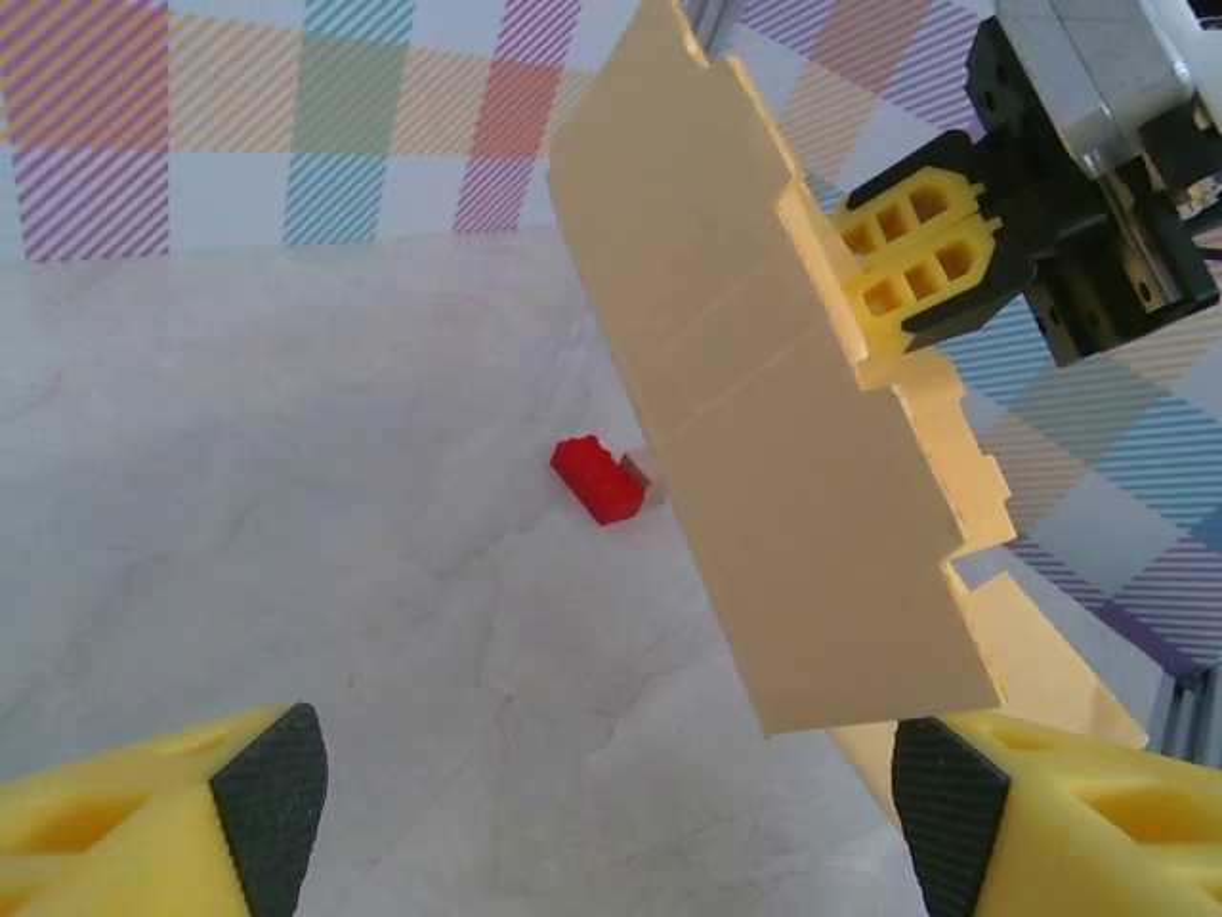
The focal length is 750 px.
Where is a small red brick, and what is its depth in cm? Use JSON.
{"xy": [602, 480], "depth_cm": 49.4}
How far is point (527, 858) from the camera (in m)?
0.32
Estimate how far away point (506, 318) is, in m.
0.65
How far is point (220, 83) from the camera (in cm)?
49.7
